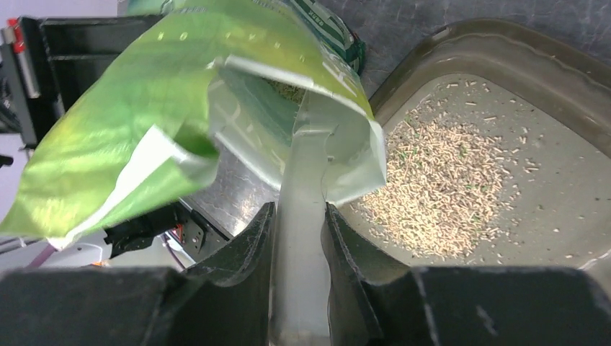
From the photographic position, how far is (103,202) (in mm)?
132

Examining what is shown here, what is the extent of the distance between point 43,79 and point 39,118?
0.028 metres

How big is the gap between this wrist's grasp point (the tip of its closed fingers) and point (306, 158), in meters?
0.029

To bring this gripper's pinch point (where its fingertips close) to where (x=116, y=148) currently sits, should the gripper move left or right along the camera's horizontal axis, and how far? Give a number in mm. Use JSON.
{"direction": "left", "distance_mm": 78}

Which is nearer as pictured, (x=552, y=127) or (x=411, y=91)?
(x=411, y=91)

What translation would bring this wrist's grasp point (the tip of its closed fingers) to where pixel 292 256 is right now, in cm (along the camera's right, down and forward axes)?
(-0.2, 1.4, -3.1)

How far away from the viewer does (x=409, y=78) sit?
21.9 cm

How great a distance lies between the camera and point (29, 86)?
0.206 meters

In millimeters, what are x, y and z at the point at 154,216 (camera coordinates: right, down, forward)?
(-289, 83, 597)

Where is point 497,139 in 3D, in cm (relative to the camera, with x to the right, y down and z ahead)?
(18.1, -3.2, 28.8)

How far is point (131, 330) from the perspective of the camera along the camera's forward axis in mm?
31

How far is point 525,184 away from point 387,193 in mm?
134

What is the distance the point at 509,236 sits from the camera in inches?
12.01

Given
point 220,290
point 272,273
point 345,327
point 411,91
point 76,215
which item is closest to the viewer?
point 220,290

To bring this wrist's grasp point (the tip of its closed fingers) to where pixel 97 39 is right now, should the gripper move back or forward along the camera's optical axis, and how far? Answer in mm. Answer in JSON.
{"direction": "forward", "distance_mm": 64}

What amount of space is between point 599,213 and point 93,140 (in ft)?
1.212

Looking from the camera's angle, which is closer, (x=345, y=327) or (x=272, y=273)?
(x=345, y=327)

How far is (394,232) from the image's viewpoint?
0.373 metres

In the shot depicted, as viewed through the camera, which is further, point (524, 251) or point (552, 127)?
point (524, 251)

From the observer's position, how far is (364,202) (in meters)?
0.384

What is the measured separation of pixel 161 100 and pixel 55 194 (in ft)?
0.224

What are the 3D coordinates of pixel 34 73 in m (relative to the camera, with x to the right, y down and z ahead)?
(-0.178, -0.066, 0.203)

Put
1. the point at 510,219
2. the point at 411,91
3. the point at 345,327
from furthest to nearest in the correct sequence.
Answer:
1. the point at 510,219
2. the point at 411,91
3. the point at 345,327

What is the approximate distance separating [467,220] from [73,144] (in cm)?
33.2

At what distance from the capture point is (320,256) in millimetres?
118

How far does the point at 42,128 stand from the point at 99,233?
0.340 metres

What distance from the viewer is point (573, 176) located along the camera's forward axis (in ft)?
0.867
